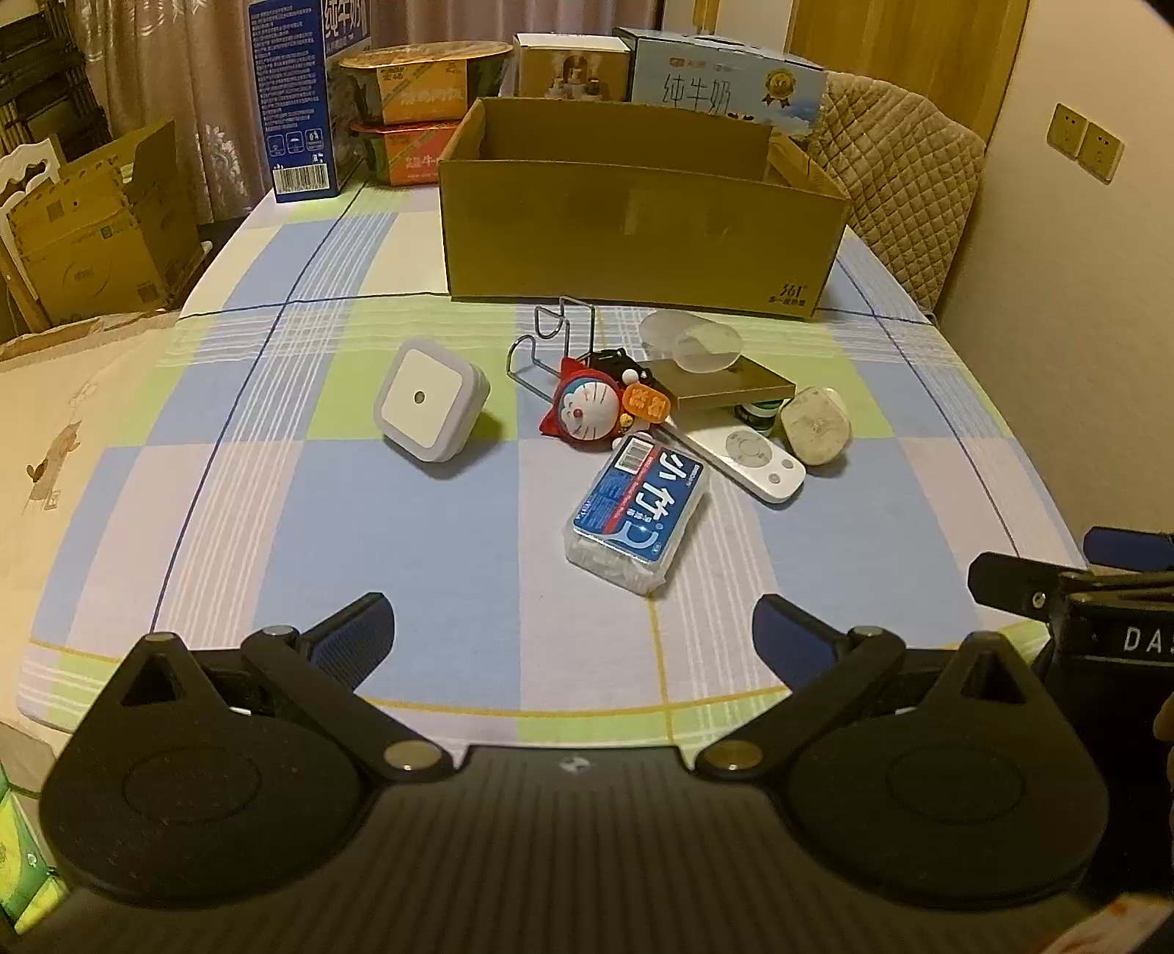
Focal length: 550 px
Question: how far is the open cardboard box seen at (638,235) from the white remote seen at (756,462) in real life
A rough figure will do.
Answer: About 8 inches

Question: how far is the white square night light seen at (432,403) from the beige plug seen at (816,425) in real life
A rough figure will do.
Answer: About 10 inches

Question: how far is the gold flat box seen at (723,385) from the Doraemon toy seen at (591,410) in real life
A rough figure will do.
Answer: About 4 inches

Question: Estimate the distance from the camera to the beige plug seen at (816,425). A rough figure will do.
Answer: About 13 inches

